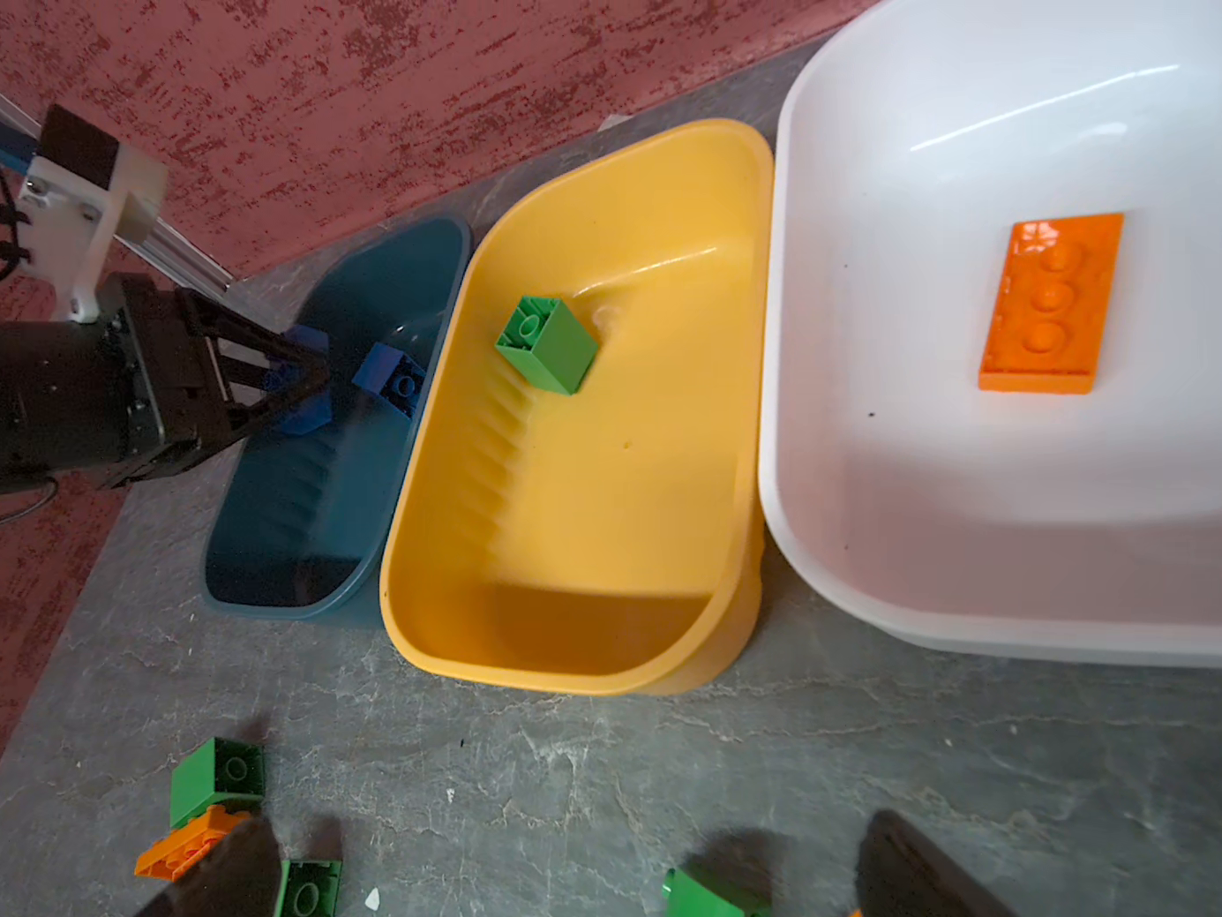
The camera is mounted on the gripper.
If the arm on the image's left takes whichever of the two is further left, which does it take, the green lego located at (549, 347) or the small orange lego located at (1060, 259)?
the green lego

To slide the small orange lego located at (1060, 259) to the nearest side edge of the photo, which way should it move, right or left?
right

